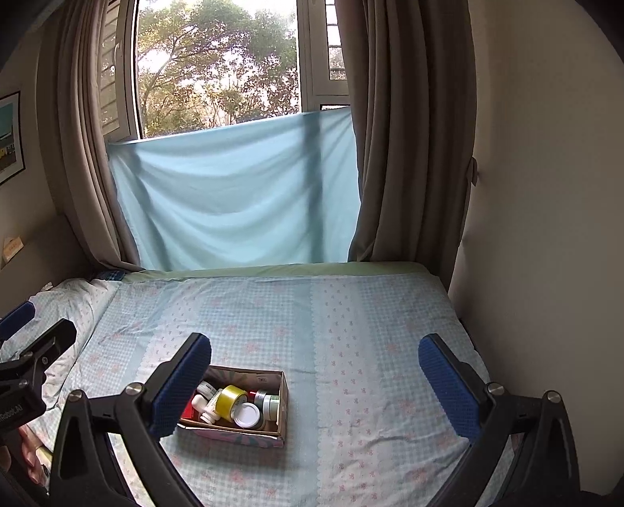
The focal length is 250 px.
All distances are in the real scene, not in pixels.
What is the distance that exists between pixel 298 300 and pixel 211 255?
0.66 metres

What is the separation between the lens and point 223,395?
19.13 inches

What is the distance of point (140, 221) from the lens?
114.4 centimetres

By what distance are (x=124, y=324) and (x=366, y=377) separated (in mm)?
949

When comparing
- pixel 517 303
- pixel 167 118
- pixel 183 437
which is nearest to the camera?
pixel 183 437

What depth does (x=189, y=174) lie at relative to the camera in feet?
3.36

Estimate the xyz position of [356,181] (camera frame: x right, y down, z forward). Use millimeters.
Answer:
(201, -333, 1079)

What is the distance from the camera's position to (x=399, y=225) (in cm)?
95.1

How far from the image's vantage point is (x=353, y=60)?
2.184 feet

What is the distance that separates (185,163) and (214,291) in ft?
2.04

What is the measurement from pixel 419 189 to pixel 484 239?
0.33 metres

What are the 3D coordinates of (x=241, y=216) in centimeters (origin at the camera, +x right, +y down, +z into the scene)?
(-34.0, -18.2, 115.1)

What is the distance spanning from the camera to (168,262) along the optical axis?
128.9 centimetres

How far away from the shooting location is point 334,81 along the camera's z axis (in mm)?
853

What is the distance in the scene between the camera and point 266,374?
0.55 m

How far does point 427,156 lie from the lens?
2.639 feet

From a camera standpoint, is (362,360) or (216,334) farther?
(216,334)

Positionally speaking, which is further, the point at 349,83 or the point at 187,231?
the point at 187,231

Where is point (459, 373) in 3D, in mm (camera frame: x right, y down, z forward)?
(58, 46, 75)

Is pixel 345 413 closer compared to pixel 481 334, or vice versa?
pixel 345 413

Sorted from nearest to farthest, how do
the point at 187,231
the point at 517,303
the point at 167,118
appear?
the point at 517,303 < the point at 167,118 < the point at 187,231

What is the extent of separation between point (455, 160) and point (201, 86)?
1.14 meters

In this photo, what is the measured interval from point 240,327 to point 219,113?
920mm
